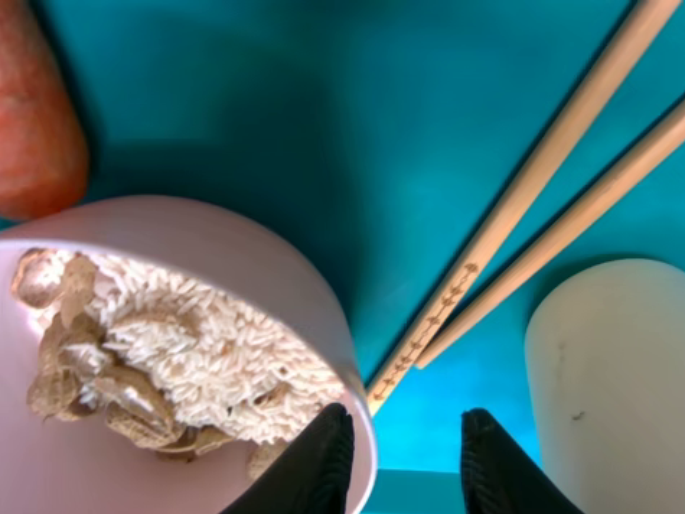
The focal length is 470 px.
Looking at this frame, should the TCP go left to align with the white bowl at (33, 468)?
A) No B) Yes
B
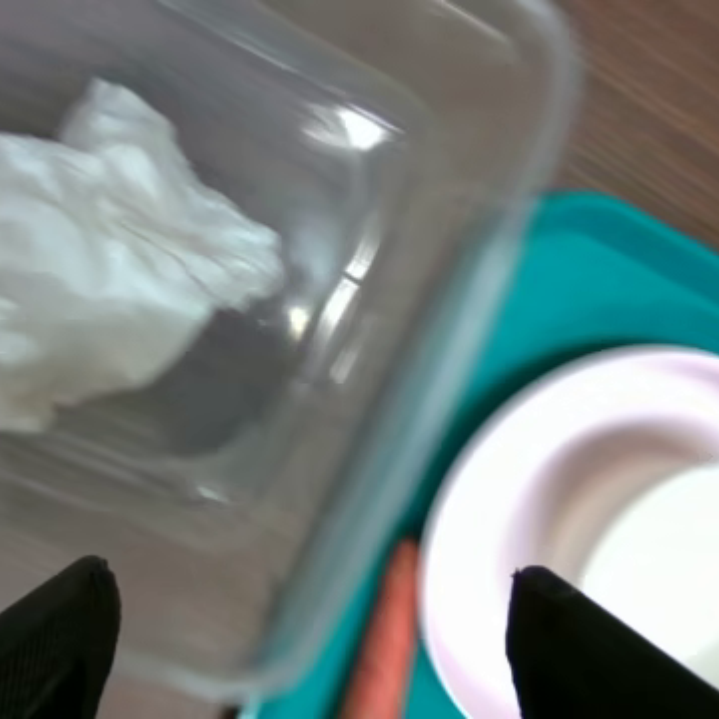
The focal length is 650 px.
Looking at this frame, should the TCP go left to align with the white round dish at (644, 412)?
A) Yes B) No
B
